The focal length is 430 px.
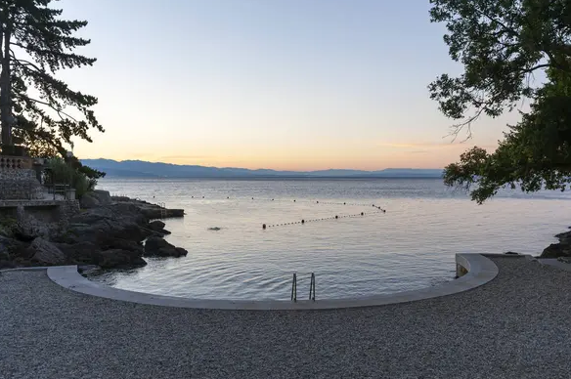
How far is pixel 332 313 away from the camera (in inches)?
393

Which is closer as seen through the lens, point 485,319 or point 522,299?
point 485,319

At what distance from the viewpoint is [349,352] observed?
7513 mm

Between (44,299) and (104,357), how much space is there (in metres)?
4.94

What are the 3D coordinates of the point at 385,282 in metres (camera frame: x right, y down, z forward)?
(4.71, 4.39, 20.33)

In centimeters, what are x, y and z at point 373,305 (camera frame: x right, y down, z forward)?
(214, 280, 1046)

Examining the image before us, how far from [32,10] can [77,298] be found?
27345 mm

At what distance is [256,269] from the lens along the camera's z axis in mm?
24108

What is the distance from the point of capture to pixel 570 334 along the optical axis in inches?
333

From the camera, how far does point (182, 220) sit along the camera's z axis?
55276 mm

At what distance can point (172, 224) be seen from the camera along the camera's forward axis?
50588 millimetres

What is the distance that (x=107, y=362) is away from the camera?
277 inches

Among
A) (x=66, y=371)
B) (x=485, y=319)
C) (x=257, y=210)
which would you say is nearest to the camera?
(x=66, y=371)

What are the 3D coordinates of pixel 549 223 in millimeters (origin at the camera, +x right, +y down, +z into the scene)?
(29896, 3834, 49019)

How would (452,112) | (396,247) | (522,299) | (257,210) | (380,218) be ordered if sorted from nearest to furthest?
(522,299) → (452,112) → (396,247) → (380,218) → (257,210)

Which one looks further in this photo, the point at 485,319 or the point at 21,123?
the point at 21,123

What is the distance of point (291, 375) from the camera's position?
258 inches

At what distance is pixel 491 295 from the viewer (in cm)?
1148

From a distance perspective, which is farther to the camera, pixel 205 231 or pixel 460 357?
pixel 205 231

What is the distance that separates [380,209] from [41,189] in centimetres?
5176

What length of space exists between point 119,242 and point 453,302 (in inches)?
847

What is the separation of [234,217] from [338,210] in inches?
740

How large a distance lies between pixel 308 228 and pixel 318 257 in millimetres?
17849
